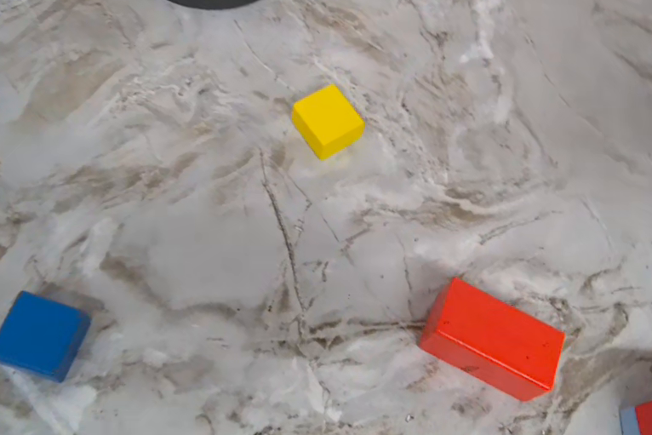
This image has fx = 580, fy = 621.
If the image were flipped so that left becomes right, which side of the red block seen at (480, 332) would the yellow cube seen at (327, 119) be on, right or left? -> Right.
Is the red block seen at (480, 332) farther from the left or right edge of the photo? -> Left.
Taking the top-left corner as the origin, which would have the maximum y pixel coordinate, the blue cube seen at (43, 329) or the yellow cube seen at (327, 119)? -> The blue cube.
Numbering the items starting from the image's left edge, which gets number 1, the blue cube seen at (43, 329) or the yellow cube seen at (327, 119)? -> The blue cube.
Viewing this photo on a small screen that starts at the top and scrolls down, which of the red block seen at (480, 332) or the yellow cube seen at (327, 119) comes into view last? -> The red block.
